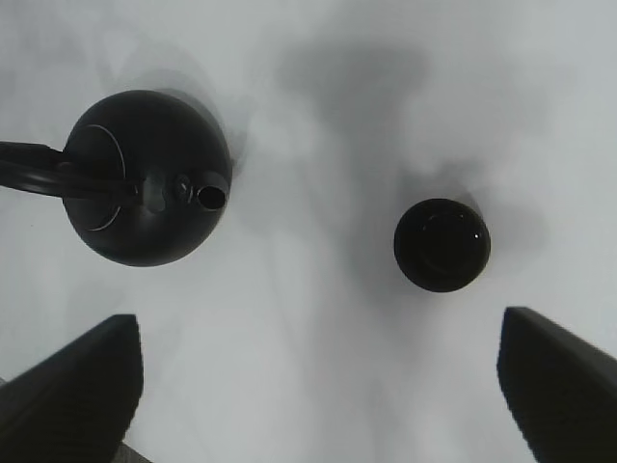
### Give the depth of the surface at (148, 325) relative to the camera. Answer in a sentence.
Seen from the camera, the surface at (148, 325) lies at a depth of 0.422 metres.

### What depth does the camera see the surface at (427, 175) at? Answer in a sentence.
In camera coordinates, the surface at (427, 175) has a depth of 0.297 metres.

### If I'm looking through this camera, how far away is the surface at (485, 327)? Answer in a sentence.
In camera coordinates, the surface at (485, 327) has a depth of 0.279 metres.

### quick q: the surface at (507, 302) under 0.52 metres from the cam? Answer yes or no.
yes

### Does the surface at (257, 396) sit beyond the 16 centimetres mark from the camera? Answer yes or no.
yes

